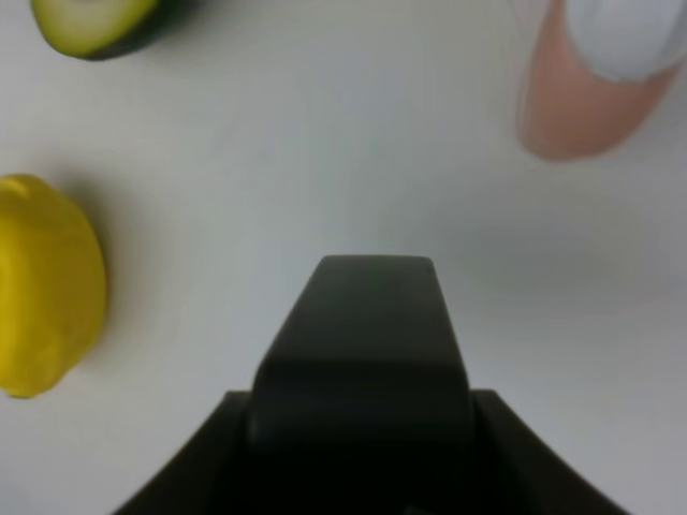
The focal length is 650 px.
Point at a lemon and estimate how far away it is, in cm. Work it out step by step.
Position in the image: (42, 283)
Edge pixels: (54, 189), (54, 385)
Span in the image = 385 - 189 = 196 px
Real span ~ 7.6 cm
Distance = focal length * real span / span in the image = 650 * 7.6 / 196 = 25.2 cm
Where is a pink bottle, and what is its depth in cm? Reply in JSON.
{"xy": [584, 86], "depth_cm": 14.7}
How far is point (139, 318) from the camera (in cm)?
28.4
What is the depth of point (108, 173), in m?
0.278
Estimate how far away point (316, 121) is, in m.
0.259
